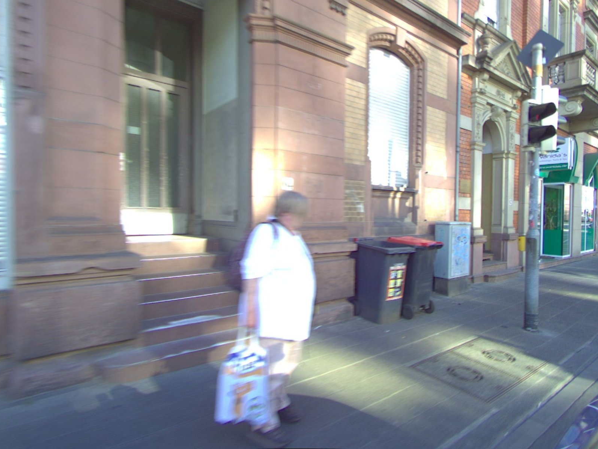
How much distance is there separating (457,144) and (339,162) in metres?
3.59

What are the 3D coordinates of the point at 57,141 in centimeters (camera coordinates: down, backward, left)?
(-64, -298, 194)

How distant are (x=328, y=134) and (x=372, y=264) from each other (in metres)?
1.75

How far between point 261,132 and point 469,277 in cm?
538

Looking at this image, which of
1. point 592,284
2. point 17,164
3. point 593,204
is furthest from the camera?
point 593,204

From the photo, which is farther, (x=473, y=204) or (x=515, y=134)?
(x=515, y=134)

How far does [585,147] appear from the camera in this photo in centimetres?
1214

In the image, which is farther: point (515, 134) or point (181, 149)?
point (515, 134)

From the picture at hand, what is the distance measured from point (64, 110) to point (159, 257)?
1.85 meters

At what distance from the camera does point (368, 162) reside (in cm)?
576

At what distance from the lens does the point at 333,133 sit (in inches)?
191

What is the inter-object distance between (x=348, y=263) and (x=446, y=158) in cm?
352

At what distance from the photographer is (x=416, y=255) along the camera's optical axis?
5137 mm

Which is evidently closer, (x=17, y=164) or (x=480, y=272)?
(x=17, y=164)

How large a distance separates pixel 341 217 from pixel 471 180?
12.9ft

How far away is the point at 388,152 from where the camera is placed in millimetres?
6394

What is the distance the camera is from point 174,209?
5.70 m

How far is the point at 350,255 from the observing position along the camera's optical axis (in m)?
5.18

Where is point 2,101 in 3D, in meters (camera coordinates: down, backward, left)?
(-0.94, -2.95, 2.36)

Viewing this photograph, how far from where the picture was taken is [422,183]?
664 cm

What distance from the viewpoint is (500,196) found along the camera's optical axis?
29.3 ft

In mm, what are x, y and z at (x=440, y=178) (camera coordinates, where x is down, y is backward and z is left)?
(-841, -7005, -2675)

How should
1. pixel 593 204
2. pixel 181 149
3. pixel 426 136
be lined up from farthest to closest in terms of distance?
pixel 593 204, pixel 426 136, pixel 181 149
